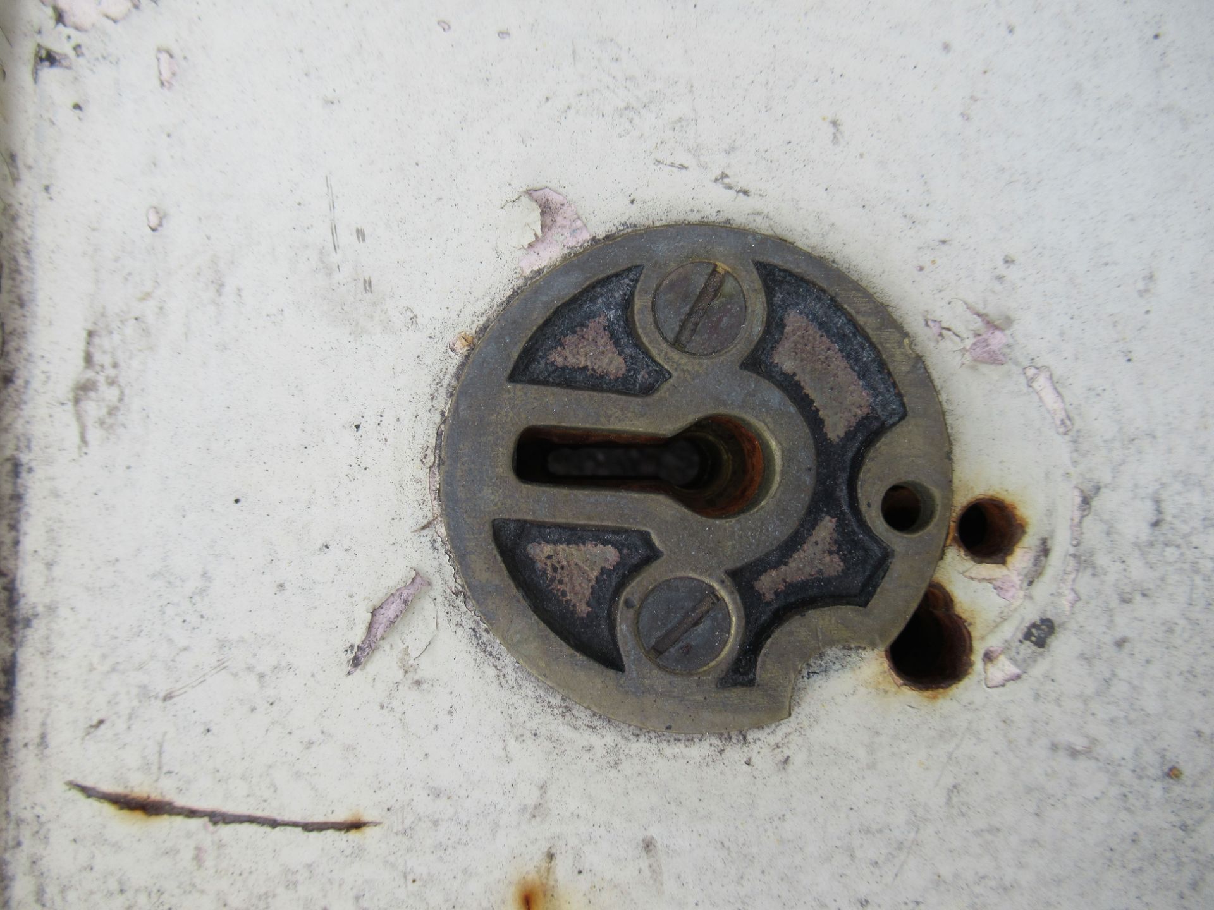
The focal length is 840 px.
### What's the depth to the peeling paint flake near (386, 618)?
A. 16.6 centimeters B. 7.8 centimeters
B

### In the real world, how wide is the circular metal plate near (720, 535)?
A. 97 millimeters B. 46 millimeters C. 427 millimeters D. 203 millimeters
B

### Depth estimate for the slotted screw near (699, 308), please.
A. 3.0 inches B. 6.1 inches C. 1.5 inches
A

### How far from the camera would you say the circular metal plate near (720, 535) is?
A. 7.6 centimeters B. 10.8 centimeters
A

